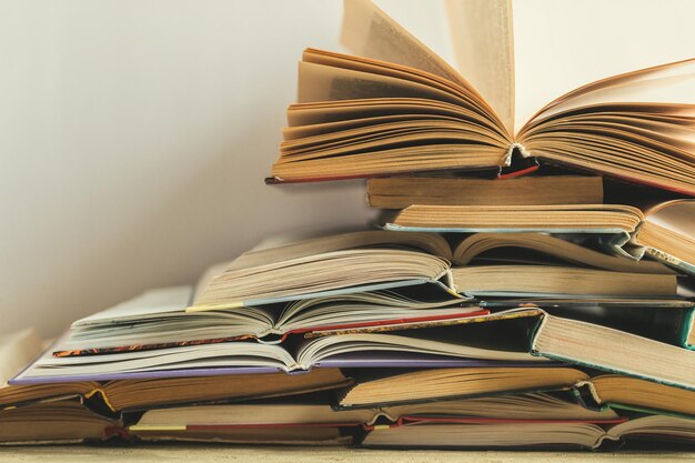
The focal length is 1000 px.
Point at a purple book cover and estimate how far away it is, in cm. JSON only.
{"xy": [252, 370], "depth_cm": 73.8}
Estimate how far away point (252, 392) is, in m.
0.77
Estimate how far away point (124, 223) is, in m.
0.98
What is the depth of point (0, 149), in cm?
95.6
